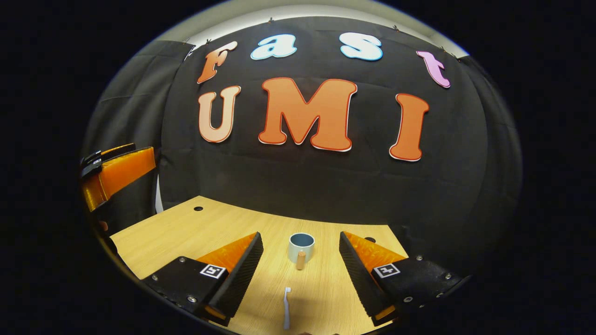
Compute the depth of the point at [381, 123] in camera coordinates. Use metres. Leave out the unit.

0.454

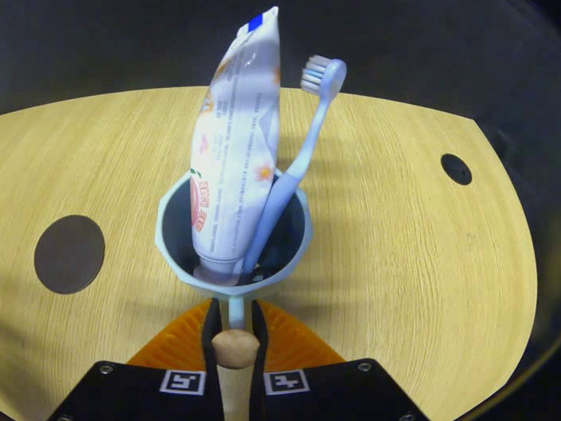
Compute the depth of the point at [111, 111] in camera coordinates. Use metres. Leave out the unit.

0.274

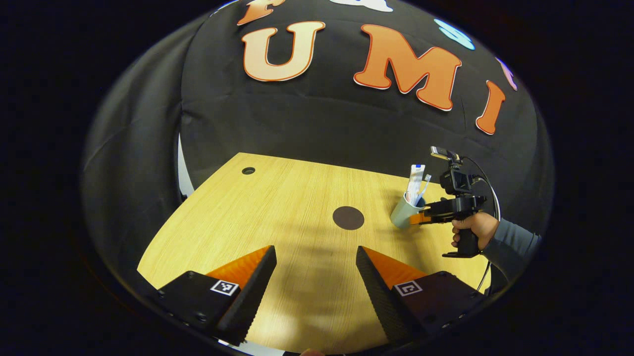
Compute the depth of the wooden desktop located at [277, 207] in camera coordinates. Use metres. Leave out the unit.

0.447

